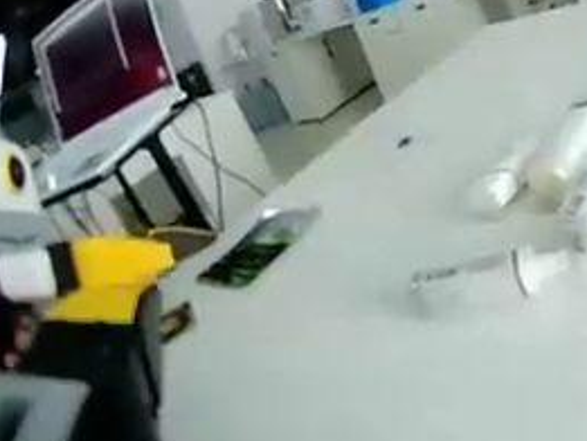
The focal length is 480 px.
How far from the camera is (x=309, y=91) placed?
3898mm

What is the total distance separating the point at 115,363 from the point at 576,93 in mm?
610

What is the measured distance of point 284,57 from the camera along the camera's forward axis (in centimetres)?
385.4

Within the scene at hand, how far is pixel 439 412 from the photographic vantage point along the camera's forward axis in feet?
0.861

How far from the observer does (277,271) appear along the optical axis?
1.685 ft

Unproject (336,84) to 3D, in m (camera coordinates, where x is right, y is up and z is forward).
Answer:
(0.364, 1.185, 3.989)

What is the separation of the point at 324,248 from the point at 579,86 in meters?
0.393

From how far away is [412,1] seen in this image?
2703 millimetres

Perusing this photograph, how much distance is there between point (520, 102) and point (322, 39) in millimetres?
3559

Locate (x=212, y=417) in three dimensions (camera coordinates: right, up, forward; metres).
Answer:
(-0.073, -0.161, 0.357)

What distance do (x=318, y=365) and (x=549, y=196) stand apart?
23.8 cm

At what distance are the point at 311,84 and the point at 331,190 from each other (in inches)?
135.39

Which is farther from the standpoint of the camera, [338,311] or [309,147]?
[309,147]

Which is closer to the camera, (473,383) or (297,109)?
(473,383)

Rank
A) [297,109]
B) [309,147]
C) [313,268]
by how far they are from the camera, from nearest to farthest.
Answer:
[313,268] → [309,147] → [297,109]

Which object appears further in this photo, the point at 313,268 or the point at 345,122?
the point at 345,122

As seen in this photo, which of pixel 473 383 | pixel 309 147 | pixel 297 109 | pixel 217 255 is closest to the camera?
pixel 473 383

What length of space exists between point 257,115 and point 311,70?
0.936m

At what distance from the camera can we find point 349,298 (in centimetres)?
41.1

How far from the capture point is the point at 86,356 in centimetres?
8.9

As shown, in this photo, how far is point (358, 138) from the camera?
30.31 inches

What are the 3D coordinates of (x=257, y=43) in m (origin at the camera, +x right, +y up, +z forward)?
(-0.371, 1.590, 4.142)

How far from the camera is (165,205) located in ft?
7.721
